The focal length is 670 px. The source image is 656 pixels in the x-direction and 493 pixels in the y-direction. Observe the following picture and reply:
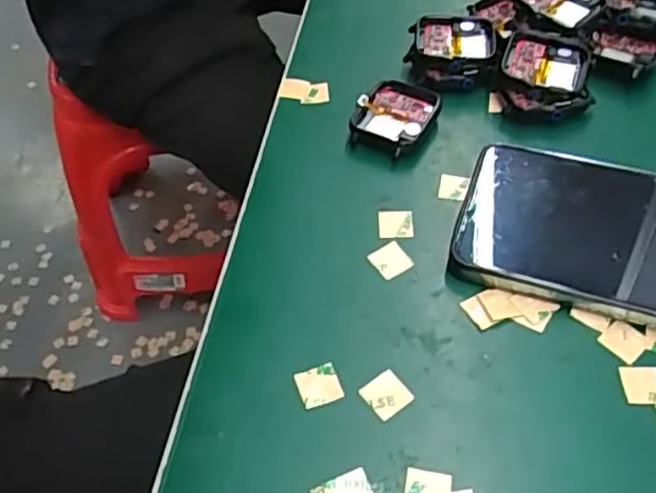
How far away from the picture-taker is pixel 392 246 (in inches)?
11.65

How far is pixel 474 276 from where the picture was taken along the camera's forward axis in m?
0.278

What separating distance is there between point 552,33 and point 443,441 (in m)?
0.227

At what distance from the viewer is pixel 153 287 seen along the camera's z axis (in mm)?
1039

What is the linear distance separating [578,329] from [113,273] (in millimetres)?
881

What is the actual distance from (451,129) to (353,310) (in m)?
0.124

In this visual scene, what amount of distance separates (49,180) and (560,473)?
1265 millimetres

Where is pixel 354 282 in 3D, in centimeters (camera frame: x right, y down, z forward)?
(1.1, 1.5, 29.1)

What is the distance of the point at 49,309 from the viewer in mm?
1159

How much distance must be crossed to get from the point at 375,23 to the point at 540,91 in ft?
0.387

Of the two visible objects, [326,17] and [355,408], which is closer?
[355,408]

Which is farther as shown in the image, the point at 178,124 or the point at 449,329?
the point at 178,124

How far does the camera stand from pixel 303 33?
410 mm

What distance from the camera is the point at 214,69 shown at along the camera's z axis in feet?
2.251

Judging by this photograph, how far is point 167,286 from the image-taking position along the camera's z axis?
3.398 ft

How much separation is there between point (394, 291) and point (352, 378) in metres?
0.044

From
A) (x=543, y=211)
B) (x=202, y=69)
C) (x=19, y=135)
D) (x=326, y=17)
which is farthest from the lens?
(x=19, y=135)

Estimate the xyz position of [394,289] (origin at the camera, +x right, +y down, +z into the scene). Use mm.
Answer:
(28, 18, 284)

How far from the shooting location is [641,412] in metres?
0.246

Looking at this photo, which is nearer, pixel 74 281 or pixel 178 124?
pixel 178 124

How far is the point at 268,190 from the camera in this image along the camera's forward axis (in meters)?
0.329

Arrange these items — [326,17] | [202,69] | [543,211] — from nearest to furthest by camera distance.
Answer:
[543,211] < [326,17] < [202,69]

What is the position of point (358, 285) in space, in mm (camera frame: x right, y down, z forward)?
(13, 16, 289)
